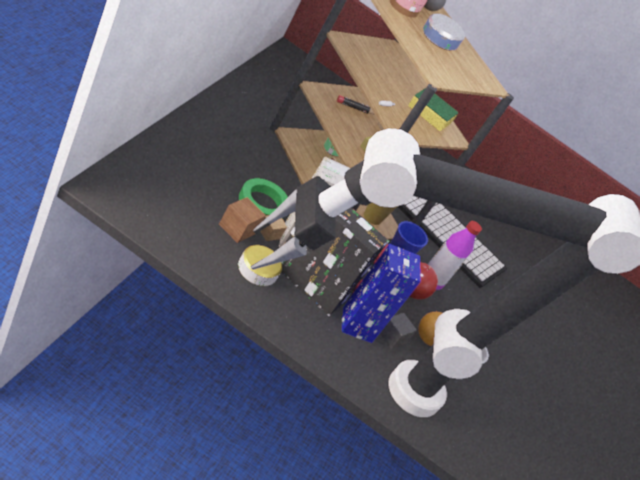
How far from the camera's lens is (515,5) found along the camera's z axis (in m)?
3.799

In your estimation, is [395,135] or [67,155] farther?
[67,155]

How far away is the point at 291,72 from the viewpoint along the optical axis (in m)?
2.349

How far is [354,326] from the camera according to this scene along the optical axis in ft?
5.724

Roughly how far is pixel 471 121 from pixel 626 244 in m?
1.042

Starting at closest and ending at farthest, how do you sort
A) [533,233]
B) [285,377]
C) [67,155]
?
1. [67,155]
2. [533,233]
3. [285,377]

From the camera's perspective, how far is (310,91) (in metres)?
2.028

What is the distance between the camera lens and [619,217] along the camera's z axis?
4.513 feet

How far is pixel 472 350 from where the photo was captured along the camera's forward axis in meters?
1.564

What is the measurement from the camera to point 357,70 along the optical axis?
188.3 centimetres

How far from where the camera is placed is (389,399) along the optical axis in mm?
1692

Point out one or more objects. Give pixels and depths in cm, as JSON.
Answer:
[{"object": "sponge", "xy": [436, 111], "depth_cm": 184.3}, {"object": "cup", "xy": [409, 237], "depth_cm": 200.1}]

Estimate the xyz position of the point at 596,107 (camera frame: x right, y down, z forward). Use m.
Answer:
(1.273, -0.610, 3.980)

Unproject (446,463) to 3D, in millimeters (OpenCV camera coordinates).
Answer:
(241, 425, 1644)

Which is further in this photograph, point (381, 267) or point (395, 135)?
point (381, 267)

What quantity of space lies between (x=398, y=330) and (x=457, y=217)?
1.825 feet

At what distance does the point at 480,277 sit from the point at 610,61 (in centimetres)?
217.8

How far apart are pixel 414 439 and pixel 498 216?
505mm
